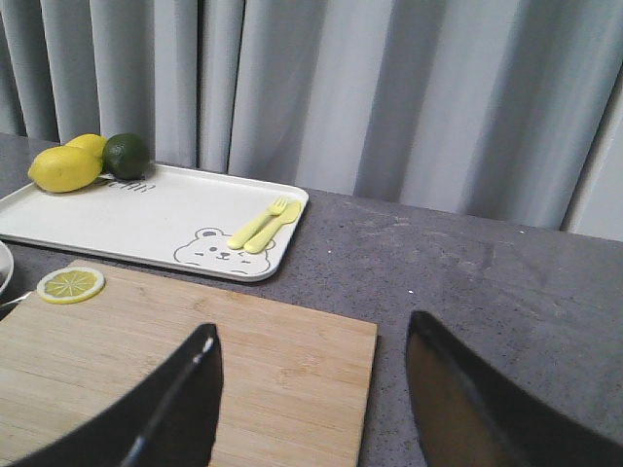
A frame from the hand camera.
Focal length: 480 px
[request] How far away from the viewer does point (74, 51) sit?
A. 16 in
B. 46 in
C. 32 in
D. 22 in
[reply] C. 32 in
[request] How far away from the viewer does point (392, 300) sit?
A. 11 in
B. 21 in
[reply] B. 21 in
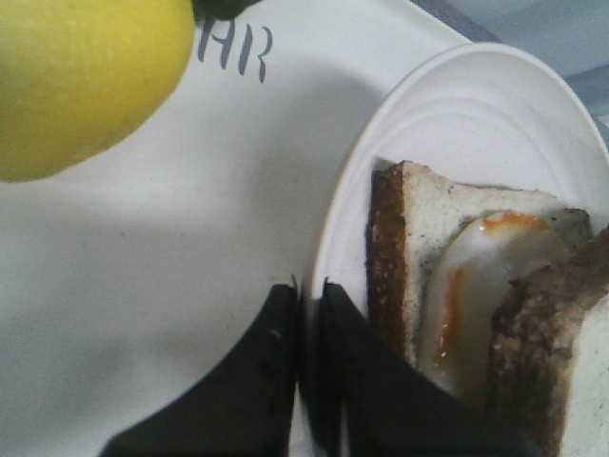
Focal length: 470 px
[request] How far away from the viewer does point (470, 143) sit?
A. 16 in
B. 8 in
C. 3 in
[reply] B. 8 in
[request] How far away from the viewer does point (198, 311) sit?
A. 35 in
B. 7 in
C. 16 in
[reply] B. 7 in
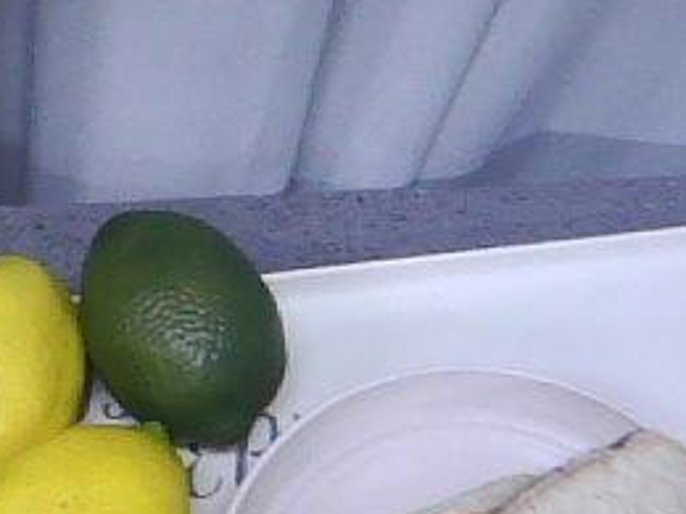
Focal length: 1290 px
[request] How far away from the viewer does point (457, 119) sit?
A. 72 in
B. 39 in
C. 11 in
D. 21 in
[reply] D. 21 in
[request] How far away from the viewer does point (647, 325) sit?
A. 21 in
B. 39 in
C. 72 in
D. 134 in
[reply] A. 21 in
